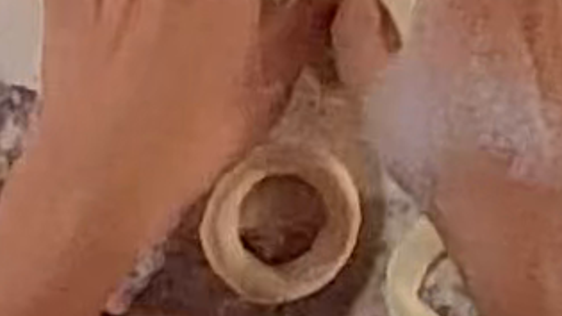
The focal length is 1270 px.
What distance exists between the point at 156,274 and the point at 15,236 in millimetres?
111

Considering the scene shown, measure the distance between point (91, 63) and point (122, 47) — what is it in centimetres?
1.3

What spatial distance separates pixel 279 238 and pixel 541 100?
0.422ft

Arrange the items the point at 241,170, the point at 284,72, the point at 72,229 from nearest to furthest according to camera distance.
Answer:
the point at 72,229
the point at 284,72
the point at 241,170

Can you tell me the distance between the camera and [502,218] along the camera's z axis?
0.436m

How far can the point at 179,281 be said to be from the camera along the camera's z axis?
52.0cm

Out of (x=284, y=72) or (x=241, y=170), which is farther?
(x=241, y=170)

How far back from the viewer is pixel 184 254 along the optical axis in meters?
0.518

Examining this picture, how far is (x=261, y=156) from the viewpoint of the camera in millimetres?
512

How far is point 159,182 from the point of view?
41.8 centimetres

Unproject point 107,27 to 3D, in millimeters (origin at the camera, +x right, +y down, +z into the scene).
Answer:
(-59, -44, 433)

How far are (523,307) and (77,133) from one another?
16.4cm

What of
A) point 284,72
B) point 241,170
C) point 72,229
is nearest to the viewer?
point 72,229

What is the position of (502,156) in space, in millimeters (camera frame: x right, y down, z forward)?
(76, -1, 435)

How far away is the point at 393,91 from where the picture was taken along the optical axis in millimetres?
458

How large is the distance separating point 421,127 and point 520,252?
5.5 cm

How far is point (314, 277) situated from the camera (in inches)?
20.54

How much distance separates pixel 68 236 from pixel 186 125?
53 mm

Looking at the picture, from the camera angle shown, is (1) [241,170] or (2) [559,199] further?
(1) [241,170]

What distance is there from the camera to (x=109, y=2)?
0.440 meters

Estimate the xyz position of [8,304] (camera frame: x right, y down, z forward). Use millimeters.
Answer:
(-89, 48, 412)

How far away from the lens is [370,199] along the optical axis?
20.68 inches
